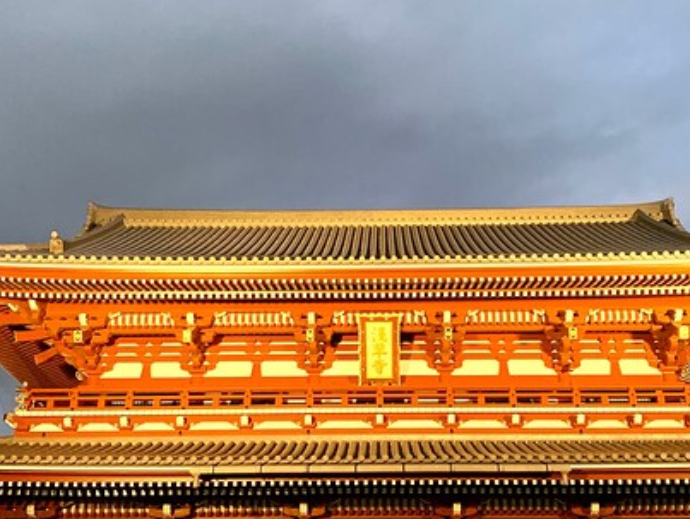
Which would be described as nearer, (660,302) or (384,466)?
(384,466)

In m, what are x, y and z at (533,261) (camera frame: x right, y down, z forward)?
(4.19, 0.05, 17.19)

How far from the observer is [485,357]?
61.0ft

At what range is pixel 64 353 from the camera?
1842 cm

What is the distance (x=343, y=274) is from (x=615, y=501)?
7.42 meters

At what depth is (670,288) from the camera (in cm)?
1712

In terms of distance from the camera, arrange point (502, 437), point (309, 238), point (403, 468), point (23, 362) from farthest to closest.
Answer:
point (309, 238) > point (23, 362) > point (502, 437) > point (403, 468)

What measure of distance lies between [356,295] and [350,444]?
3.47m

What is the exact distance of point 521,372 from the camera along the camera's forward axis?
18342 mm

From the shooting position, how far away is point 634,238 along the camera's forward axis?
2228 centimetres

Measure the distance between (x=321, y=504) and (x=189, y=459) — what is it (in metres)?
2.71

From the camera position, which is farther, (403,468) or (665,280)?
(665,280)

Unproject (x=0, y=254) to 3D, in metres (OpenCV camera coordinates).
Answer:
(-7.71, -0.09, 17.69)

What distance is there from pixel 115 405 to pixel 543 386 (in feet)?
32.6

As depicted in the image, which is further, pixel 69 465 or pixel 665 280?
pixel 665 280

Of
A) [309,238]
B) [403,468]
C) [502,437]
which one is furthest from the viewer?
[309,238]

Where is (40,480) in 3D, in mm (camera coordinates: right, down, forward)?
(-5683, 4125, 14359)

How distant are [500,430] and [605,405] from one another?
8.29 feet

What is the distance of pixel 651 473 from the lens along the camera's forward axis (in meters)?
13.9

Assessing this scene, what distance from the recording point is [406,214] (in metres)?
27.1

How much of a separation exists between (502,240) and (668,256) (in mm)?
6932

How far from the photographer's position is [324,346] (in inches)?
728

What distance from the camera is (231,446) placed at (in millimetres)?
16156
